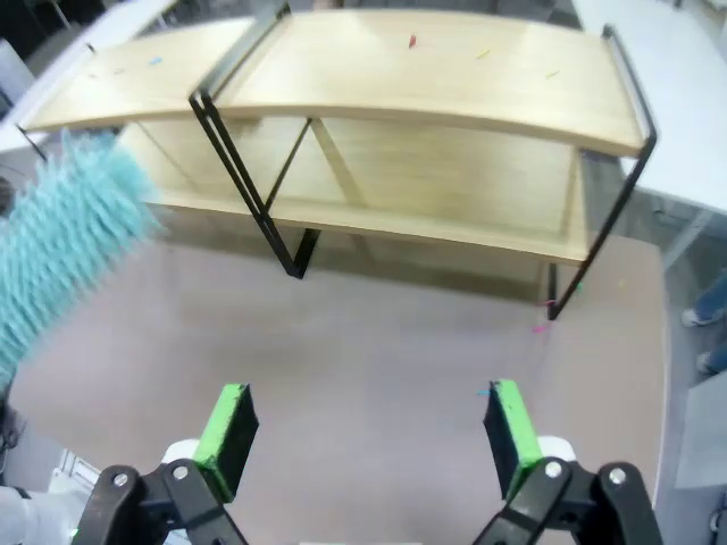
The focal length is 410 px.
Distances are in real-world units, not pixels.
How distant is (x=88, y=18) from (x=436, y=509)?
4492 millimetres

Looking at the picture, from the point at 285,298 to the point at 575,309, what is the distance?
44.0 centimetres

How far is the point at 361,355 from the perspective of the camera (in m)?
0.57

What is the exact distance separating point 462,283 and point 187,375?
17.41 inches

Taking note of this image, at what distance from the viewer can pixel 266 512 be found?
0.47m

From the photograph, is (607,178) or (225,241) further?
(607,178)

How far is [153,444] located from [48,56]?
4.11 m

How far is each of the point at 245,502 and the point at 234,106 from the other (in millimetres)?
479

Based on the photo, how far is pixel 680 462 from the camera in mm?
1019

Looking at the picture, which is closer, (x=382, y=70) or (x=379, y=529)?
(x=382, y=70)

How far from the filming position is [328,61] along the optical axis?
0.35 m

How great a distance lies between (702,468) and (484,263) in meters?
1.09

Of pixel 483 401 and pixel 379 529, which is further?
pixel 483 401

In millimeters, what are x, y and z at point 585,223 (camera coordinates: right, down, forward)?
(259, -69, 445)

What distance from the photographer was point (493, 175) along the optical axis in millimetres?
496

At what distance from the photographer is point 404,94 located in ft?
1.04

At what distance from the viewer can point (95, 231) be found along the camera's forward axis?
0.26 metres

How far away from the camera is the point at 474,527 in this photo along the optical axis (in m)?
0.44

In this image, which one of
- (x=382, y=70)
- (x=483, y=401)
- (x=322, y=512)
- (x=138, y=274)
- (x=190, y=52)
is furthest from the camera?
(x=138, y=274)

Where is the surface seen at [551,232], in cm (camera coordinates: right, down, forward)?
(21.1, -5.6, 44.4)

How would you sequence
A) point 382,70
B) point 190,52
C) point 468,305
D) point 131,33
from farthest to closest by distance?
point 131,33 > point 468,305 > point 190,52 > point 382,70

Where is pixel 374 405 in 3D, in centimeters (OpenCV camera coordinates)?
(0.7, 16.7, 53.3)

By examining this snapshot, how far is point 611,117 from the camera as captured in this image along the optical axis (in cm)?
28.7
